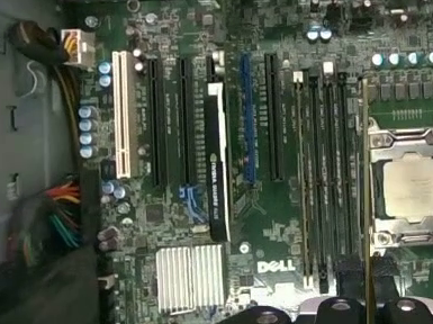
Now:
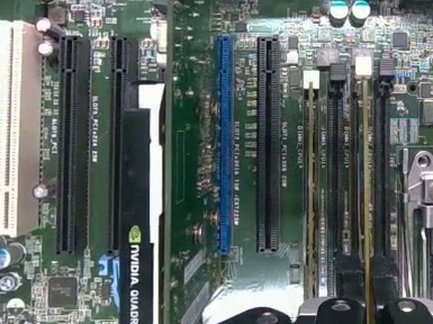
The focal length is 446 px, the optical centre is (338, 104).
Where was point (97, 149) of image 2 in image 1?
[170, 125]
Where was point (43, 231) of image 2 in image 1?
[140, 177]
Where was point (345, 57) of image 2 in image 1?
[318, 63]
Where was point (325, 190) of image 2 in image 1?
[310, 144]
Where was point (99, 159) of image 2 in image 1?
[172, 131]
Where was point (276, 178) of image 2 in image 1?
[280, 137]
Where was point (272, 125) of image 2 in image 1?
[276, 106]
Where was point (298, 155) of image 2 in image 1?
[292, 123]
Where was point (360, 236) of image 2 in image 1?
[332, 171]
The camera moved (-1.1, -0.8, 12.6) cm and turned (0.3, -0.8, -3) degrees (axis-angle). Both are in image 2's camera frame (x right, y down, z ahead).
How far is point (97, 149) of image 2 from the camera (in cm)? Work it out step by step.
Match in image 1: (170, 125)
Lens distortion: small
Corrected for the turn = (170, 125) rotated by (-0.3, 0.8, 3) degrees = (176, 119)
Shift in x = 176 − 97 = 79 px
Pixels from centre = 176 − 338 = -162 px
Depth = (focal length × move right − pixels from centre × move ahead) ÷ shift = (446 × (-1.1) − (-162) × 12.6) ÷ 79 = (-490.6 − (-2041.2)) ÷ 79 = 1550.6 ÷ 79 = 19.6 cm
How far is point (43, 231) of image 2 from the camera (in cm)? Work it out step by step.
Match in image 1: (140, 177)
Lens distortion: too large to triangulate
Estimated depth ≈ 18.7 cm
